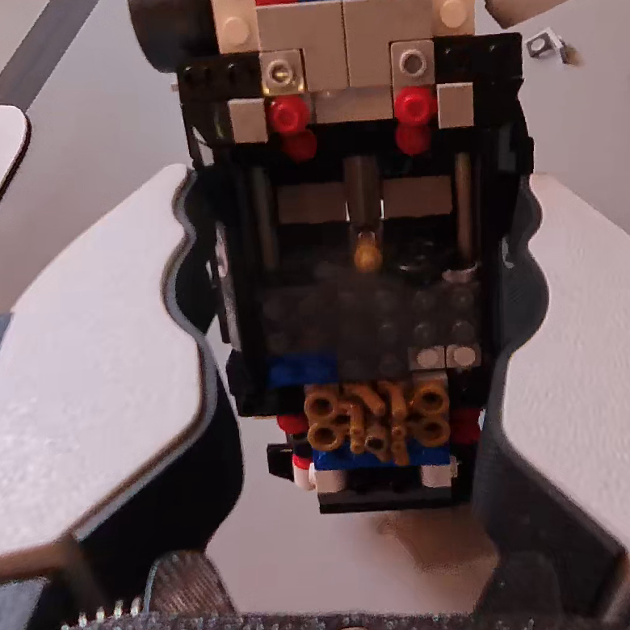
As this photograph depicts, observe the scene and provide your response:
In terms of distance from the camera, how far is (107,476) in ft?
0.236

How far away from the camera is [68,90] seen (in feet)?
1.133

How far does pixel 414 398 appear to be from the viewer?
141 millimetres

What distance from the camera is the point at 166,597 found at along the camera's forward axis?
62 millimetres

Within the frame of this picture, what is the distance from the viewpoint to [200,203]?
122mm

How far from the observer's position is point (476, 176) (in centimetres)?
12.2

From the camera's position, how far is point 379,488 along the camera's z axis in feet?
0.530

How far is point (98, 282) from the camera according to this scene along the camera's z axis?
9.6cm
